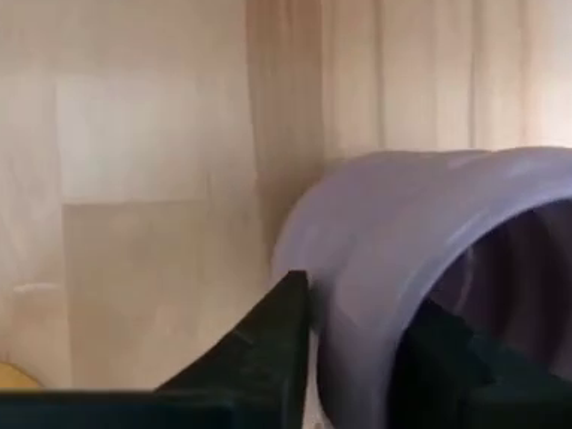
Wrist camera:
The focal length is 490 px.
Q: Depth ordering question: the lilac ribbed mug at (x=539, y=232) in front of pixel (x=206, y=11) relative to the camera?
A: Yep.
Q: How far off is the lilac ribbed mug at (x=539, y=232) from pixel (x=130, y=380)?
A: 14.3 cm.
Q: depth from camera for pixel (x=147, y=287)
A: 17.3 cm.
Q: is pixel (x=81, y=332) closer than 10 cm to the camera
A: Nope.
